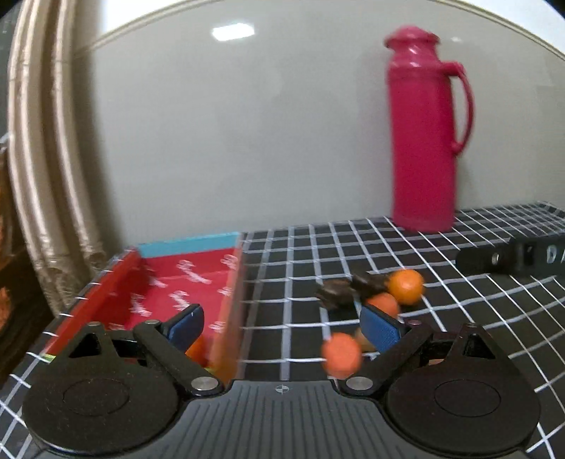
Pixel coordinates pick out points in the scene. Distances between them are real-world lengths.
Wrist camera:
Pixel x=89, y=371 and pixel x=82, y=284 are 62.0 centimeters apart.
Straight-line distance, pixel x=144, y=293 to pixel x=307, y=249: 26.0 centimeters.
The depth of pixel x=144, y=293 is 33.6 centimeters.
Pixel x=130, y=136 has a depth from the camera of 48.9 centimeters.
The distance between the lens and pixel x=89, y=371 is 5.3 centimeters.
